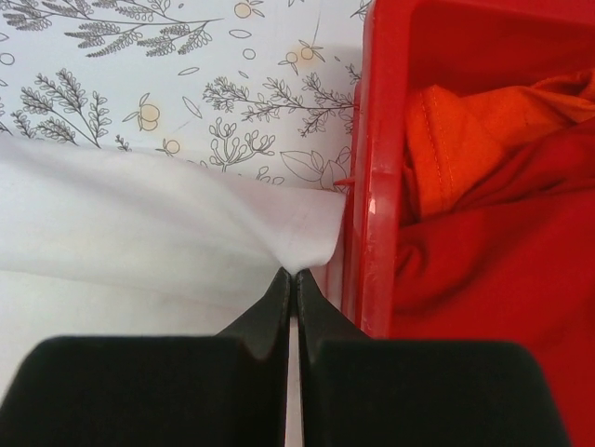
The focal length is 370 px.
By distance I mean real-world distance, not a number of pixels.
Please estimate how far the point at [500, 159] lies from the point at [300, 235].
Roughly 11.5 centimetres
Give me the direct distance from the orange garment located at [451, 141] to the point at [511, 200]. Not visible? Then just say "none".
Roughly 4.1 centimetres
